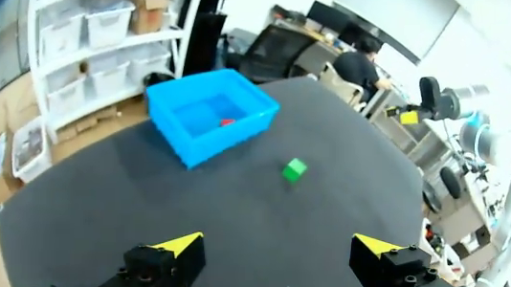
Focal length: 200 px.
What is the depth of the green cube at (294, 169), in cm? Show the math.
Actual size ~ 4.7 cm
Edge pixels: (286, 178), (303, 161)
Apparent size = sqrt((303 - 286)**2 + (178 - 161)**2) = 24 px
Distance from the camera = focal length * actual size / apparent size = 200 * 4.7 / 24 = 39.2 cm
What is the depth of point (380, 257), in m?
0.067
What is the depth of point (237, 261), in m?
0.254
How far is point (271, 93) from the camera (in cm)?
60.5
